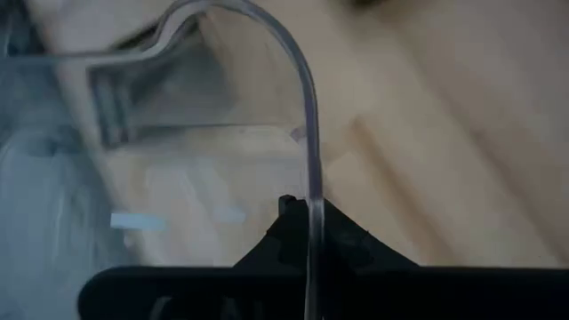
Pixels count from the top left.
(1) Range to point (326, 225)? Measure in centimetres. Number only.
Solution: 8.0
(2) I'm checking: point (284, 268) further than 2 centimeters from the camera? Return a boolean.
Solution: true
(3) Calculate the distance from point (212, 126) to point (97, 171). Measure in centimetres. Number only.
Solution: 16.0
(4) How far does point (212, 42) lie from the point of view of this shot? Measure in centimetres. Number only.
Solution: 34.5
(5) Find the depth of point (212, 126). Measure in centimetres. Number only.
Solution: 33.4
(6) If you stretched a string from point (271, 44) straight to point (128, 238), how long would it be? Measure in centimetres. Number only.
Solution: 28.2
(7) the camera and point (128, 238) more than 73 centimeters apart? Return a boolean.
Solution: false
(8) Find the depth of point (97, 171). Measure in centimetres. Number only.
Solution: 35.6
